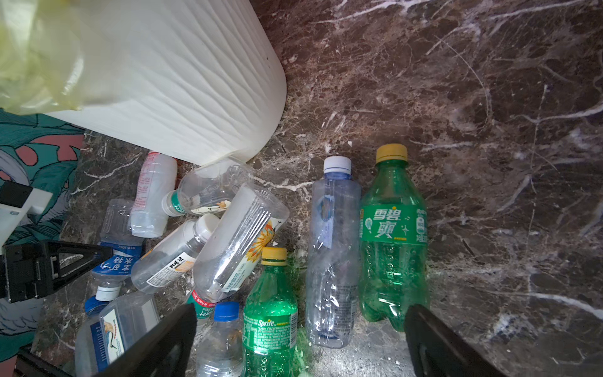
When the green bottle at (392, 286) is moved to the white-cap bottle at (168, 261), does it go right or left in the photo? left
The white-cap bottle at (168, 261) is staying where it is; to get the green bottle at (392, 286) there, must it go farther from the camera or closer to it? farther
